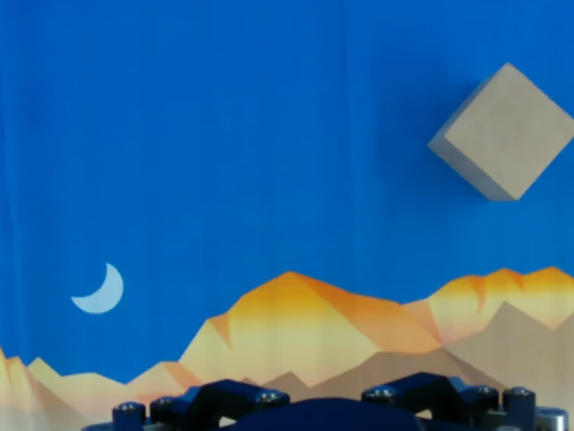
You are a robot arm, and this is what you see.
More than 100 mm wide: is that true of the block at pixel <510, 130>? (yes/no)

no

